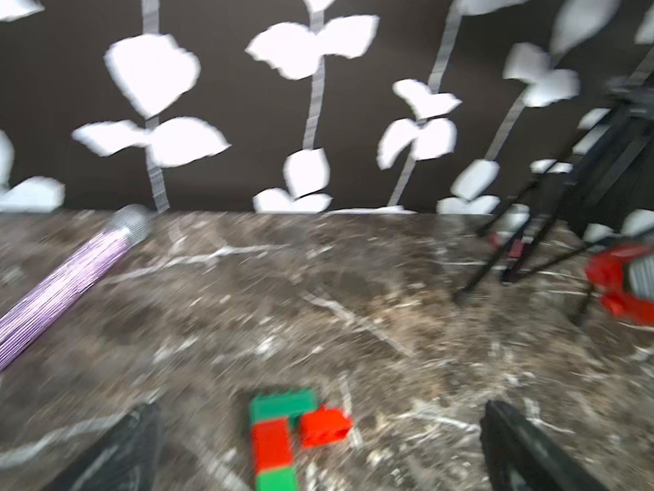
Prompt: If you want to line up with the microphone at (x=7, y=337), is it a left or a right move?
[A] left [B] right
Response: [A]

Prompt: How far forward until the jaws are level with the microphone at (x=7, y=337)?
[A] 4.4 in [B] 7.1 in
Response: [B]

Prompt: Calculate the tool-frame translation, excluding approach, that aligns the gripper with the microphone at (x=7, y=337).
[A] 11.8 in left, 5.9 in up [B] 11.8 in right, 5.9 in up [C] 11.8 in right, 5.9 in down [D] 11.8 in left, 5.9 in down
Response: [D]

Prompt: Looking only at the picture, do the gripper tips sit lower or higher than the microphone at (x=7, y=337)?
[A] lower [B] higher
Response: [A]

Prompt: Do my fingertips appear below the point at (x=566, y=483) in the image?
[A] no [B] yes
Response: [A]

